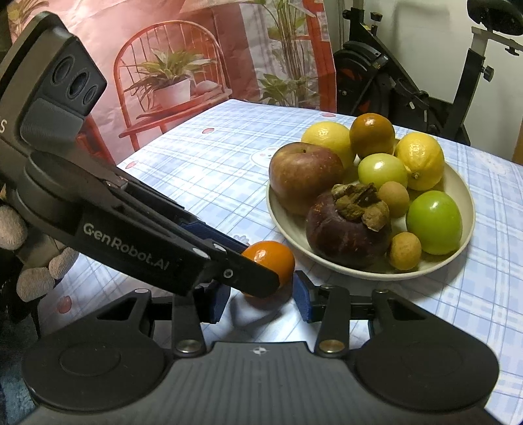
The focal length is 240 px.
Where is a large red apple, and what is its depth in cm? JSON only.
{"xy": [302, 170], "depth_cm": 17.2}
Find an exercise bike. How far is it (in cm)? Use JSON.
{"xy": [373, 81], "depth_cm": 86.1}
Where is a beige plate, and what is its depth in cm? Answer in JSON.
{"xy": [463, 199], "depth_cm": 16.0}
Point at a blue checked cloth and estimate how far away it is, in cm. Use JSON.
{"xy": [209, 164], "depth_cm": 32.5}
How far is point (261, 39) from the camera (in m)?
0.763
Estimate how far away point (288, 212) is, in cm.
20.1
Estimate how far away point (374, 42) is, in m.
0.751
